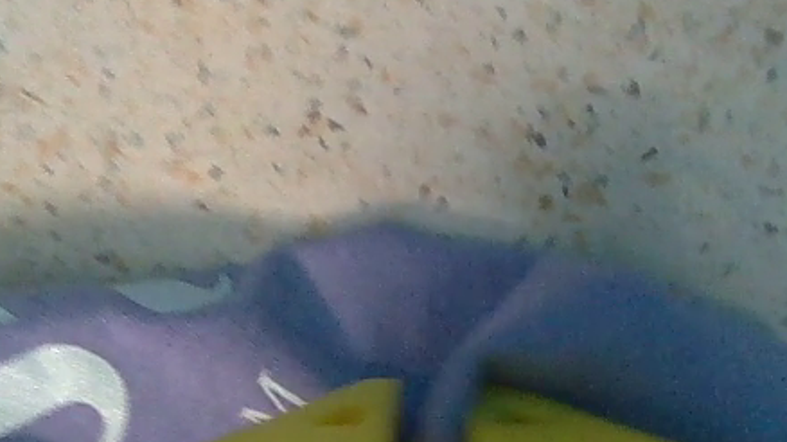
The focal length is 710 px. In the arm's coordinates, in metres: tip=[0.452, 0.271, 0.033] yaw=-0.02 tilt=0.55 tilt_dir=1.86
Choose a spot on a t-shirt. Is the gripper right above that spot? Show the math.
T-shirt: pixel (380, 299)
Spot straight below the gripper: (428, 413)
Gap right in the picture ≈ -0.008 m
Gap up in the picture ≈ 0.015 m
Picture right, in the arm's axes = (cos(yaw), sin(yaw)) = (cos(-0.02), sin(-0.02)) = (1.000, -0.020)
Picture up, in the arm's axes = (-sin(yaw), cos(yaw)) = (0.020, 1.000)
Move = gap right * picture right + gap up * picture up = -0.008 * (1.000, -0.020) + 0.015 * (0.020, 1.000) = (-0.008, 0.015) m
Goal = tip + move = (0.452, 0.271) + (-0.008, 0.015) = (0.444, 0.286) m
Length of the move = sqrt((-0.008)^2 + 0.015^2) = 0.017 m
Lined up (within 0.02 m)? 0.017 < 0.02, so yes
